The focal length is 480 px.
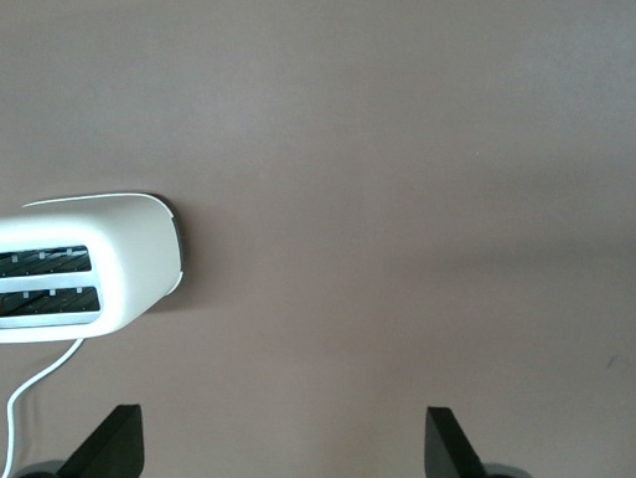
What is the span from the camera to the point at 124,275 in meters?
0.470

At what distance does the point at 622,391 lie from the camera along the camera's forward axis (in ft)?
1.997

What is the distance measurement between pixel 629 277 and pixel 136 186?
0.616m

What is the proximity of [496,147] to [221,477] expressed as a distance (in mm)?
584

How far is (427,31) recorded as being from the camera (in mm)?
541

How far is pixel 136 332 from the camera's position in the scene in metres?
0.648

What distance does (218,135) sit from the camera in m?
0.584

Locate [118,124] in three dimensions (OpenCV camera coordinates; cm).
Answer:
(-24.6, -14.0, 59.1)

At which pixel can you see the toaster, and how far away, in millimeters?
[51,268], 527 millimeters

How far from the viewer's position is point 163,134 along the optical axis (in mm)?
589

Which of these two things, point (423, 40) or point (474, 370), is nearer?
point (423, 40)

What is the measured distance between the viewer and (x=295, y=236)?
1.975 feet

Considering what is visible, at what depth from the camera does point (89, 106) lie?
589mm

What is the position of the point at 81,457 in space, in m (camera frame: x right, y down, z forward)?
(-0.058, 0.053, 0.114)

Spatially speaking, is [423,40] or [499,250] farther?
[499,250]

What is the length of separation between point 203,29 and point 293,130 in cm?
15.4

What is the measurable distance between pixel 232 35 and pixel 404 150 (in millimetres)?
240

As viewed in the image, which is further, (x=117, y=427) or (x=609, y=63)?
(x=609, y=63)
